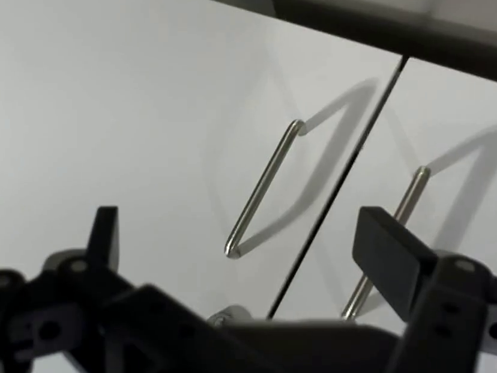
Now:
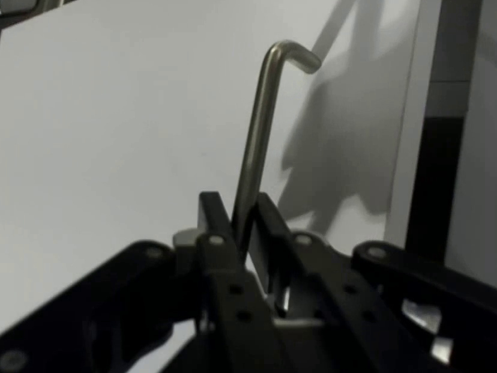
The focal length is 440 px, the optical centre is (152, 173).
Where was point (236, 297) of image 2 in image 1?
on the gripper
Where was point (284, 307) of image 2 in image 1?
on the gripper
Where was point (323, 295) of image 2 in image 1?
on the gripper
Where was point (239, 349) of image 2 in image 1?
on the gripper
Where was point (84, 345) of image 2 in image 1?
on the gripper
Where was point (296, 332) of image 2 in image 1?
on the gripper
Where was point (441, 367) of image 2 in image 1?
on the gripper
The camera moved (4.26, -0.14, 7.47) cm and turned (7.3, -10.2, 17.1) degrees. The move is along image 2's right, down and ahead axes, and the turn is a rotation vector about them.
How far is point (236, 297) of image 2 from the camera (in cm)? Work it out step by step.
Same point in image 1: it moves with the camera, so can't triangulate
Estimated depth ≈ 9.5 cm
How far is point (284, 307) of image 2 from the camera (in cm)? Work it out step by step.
Same point in image 1: it moves with the camera, so can't triangulate
Estimated depth ≈ 12.8 cm
